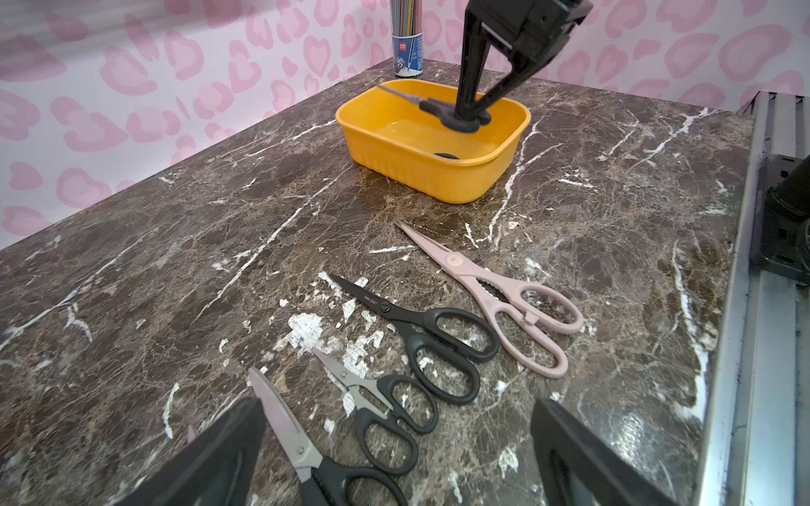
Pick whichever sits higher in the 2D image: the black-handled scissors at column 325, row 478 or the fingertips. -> the fingertips
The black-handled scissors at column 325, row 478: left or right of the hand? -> left
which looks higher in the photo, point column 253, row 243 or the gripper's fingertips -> point column 253, row 243
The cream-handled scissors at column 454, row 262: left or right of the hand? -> right
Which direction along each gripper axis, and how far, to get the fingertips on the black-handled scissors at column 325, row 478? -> left: 1.8 in, down: 4.6 in and forward: 1.5 in
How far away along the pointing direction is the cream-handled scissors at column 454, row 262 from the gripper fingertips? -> 7.3 in
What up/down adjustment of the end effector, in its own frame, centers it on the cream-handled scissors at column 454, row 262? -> down: 1.9 in
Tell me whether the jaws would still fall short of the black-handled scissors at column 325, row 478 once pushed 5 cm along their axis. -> no
